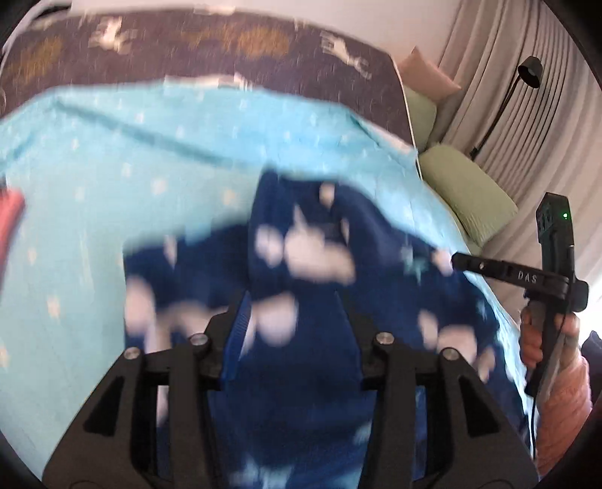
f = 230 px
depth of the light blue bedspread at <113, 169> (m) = 0.262
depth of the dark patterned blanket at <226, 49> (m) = 0.526
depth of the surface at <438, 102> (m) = 0.915
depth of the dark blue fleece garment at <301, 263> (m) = 0.170
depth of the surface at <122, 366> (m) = 0.054
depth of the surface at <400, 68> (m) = 0.799
